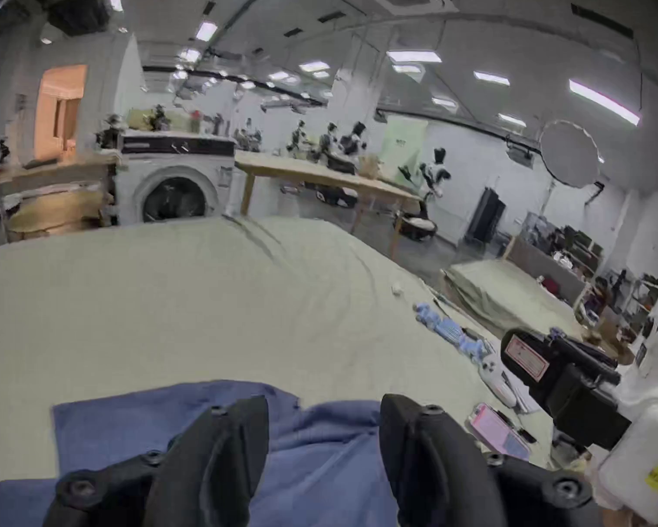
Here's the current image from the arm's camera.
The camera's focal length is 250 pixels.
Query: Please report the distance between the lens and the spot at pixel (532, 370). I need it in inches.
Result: Close to 5.3 inches.
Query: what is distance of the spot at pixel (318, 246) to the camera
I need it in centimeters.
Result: About 83.5 centimeters from the camera.
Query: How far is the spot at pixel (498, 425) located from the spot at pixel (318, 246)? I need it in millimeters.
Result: It comes to 717 millimeters.
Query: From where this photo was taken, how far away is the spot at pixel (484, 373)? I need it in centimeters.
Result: Roughly 45.7 centimeters from the viewpoint.
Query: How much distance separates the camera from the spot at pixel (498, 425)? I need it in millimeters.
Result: Estimated at 325 millimeters.
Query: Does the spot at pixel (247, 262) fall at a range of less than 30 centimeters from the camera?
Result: No.
